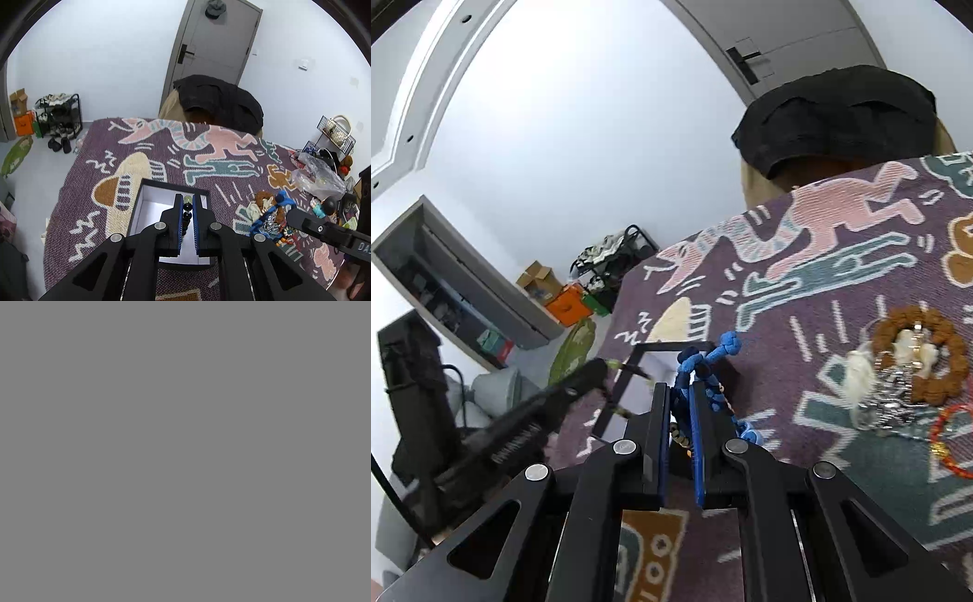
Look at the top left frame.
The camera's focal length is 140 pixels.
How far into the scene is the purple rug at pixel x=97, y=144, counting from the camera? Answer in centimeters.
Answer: About 30.3 centimeters from the camera.
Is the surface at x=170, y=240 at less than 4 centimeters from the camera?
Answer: no
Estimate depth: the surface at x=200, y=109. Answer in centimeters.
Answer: Around 58.5 centimeters.
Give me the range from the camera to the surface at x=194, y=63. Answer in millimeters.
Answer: The depth is 1287 millimeters.
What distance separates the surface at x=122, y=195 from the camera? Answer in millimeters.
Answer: About 230 millimeters.
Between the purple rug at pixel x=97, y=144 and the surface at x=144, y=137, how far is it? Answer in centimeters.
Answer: Straight line: 12.8 centimeters.
